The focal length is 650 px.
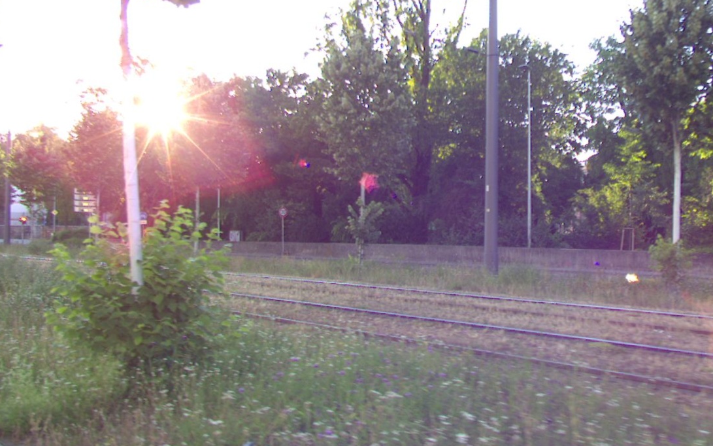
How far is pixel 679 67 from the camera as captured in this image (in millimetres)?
12238

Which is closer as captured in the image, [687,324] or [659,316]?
[687,324]

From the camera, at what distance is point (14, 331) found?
8925mm

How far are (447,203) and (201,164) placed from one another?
1232cm

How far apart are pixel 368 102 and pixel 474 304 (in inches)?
389

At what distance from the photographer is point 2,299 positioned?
9734 millimetres

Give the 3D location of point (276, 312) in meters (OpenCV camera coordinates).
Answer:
(-1.19, 1.32, 10.27)

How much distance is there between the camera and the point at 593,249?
28.1 m

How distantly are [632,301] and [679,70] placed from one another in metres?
4.29

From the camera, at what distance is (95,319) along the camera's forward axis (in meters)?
9.20

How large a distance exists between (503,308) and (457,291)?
133 inches

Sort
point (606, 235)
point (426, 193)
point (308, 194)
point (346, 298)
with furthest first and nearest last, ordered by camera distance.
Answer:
point (308, 194) → point (426, 193) → point (606, 235) → point (346, 298)

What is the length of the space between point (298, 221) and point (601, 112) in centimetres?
2907

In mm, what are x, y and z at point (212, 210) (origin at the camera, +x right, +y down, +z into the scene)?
(-10620, -956, 50851)

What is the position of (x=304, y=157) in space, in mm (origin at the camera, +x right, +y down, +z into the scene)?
(-3318, -4140, 43521)

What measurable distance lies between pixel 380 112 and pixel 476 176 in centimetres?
1260

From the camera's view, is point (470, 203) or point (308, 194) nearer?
point (470, 203)

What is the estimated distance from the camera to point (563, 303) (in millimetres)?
10961

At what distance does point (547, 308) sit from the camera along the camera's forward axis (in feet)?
34.5

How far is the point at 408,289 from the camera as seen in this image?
14.3m

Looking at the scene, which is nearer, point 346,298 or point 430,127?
point 346,298

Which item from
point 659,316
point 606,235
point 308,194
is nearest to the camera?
point 659,316

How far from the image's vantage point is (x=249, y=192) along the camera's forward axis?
46.1 metres
